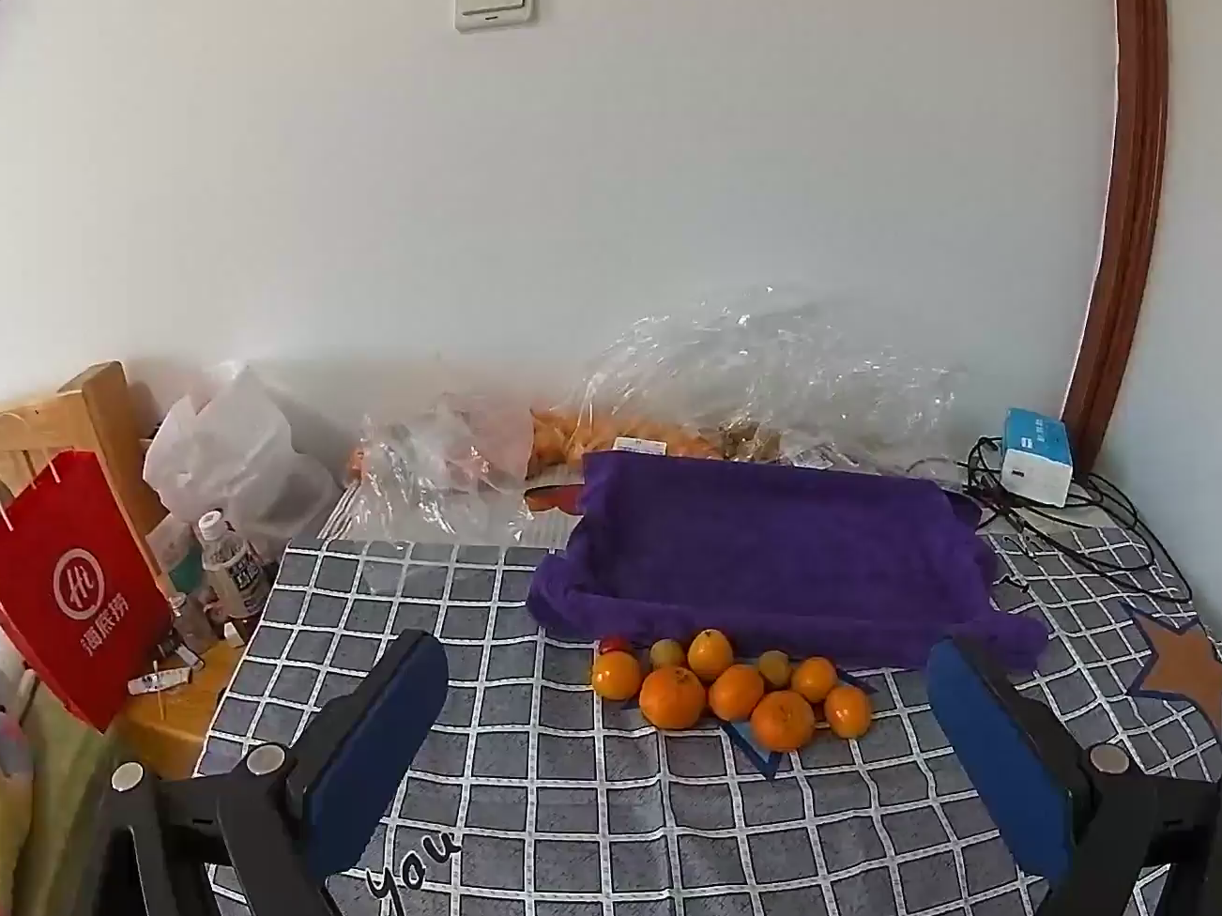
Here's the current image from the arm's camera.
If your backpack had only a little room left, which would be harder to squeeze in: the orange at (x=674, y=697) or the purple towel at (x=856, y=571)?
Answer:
the purple towel
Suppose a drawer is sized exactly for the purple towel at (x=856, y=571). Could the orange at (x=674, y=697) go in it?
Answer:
yes
